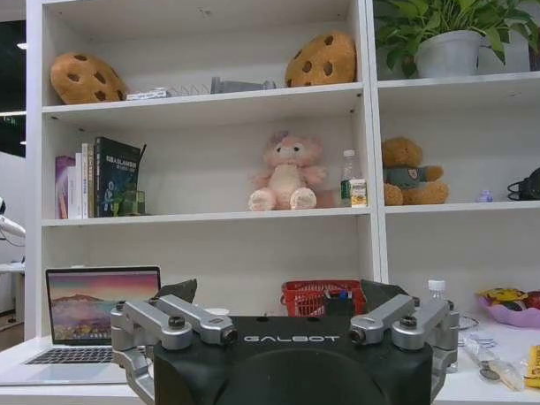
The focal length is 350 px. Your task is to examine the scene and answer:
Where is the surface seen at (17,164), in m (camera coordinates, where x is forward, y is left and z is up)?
(4.772, 3.567, 0.531)

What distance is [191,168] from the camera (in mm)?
1238

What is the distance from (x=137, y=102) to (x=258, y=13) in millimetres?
514

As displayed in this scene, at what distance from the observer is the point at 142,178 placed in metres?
1.253

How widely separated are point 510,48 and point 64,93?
1412 millimetres

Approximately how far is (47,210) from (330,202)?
34.93 inches

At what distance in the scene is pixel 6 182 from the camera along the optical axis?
4.587 m

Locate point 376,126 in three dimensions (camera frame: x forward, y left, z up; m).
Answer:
(0.959, -0.294, 0.208)

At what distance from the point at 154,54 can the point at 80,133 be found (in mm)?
398

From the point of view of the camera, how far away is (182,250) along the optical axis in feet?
4.008

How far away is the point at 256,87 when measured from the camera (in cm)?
107.5

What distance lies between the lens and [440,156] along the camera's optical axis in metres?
1.171

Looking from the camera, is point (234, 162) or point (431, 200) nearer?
point (431, 200)

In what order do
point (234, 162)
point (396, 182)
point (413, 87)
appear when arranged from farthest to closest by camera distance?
1. point (234, 162)
2. point (396, 182)
3. point (413, 87)

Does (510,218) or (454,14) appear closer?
(454,14)

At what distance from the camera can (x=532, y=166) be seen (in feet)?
3.763

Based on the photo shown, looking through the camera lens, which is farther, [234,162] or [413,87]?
[234,162]

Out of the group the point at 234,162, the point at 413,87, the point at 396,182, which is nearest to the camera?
the point at 413,87

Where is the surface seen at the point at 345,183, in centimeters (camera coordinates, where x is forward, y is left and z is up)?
(105.0, -22.6, 5.7)

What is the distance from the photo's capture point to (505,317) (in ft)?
3.189

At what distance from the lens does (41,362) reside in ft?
2.657

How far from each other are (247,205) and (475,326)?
766 mm

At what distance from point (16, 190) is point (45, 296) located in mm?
4714
